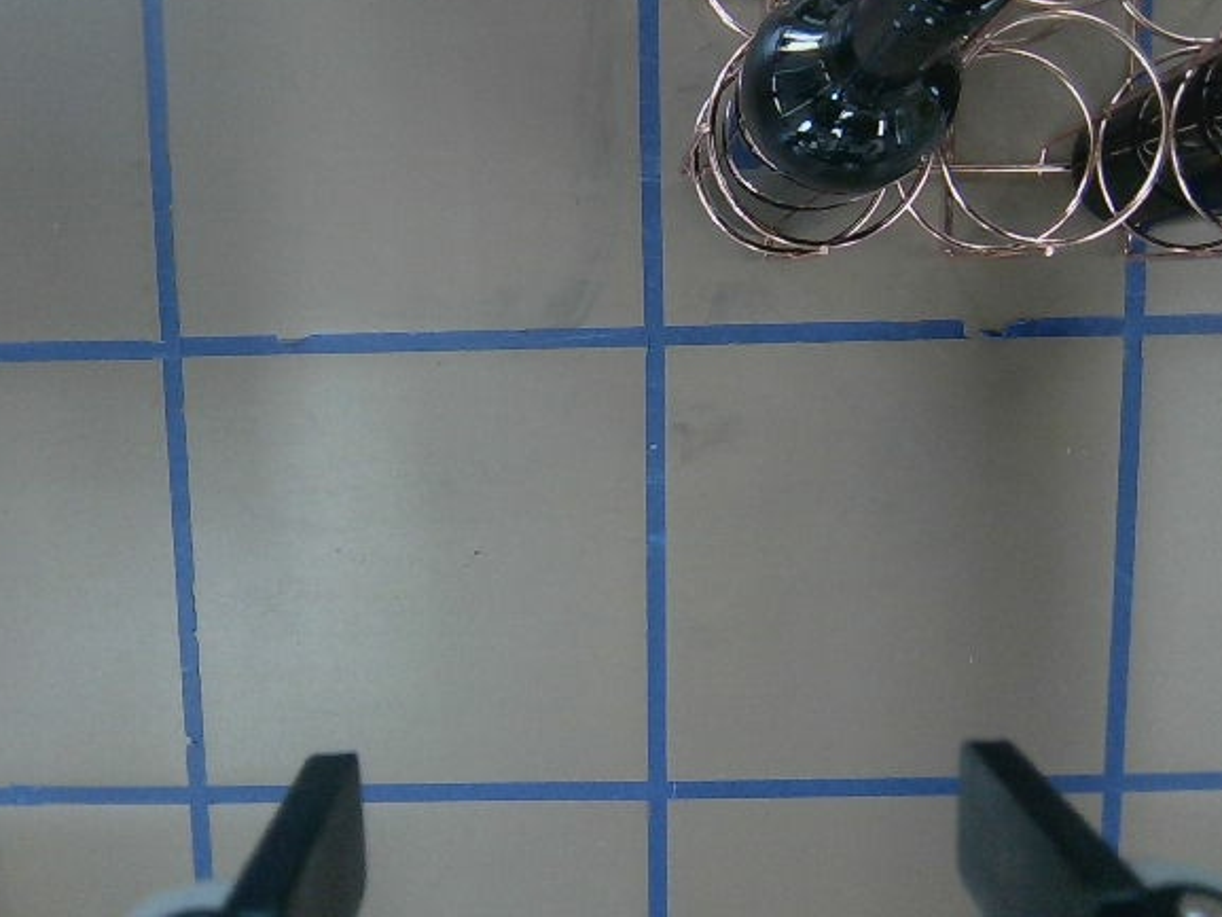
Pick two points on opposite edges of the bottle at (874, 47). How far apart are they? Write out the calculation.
Real size ≈ 6.2 cm
Edges: (781, 4), (958, 87)
Size in pixels = sqrt((958 - 781)^2 + (87 - 4)^2) = 195 px
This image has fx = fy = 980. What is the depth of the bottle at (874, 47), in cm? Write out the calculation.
Distance from the camera = focal length * real size / size in pixels = 980 * 6.2 / 195 = 31.2 cm
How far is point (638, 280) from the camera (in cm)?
48.5
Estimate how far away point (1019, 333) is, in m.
0.48
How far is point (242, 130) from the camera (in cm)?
48.1
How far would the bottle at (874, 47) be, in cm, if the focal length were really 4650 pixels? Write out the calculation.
Distance from the camera = focal length * real size / size in pixels = 4650 * 6.2 / 195 = 147.8 cm
